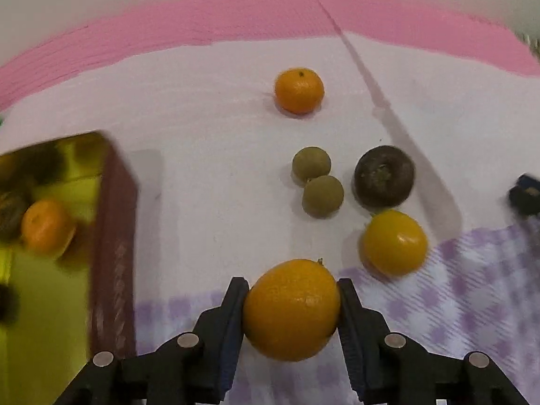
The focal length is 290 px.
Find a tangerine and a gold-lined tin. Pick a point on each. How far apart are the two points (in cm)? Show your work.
Tangerine: at (299, 90), depth: about 20.2 cm
Gold-lined tin: at (111, 193), depth: about 13.6 cm
Difference in the image plane: about 13.2 cm
Depth difference = 20.2 - 13.6 = 6.6 cm
Distance = sqrt(difference in the image plane^2 + depth difference^2) = sqrt(13.2^2 + 6.6^2) = 14.8 cm
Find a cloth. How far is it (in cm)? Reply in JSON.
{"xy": [453, 315], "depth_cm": 16.4}
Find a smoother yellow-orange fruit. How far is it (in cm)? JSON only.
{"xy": [393, 243], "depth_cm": 15.0}
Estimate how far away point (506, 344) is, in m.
0.151
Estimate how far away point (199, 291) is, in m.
0.157
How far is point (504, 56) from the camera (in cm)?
34.9
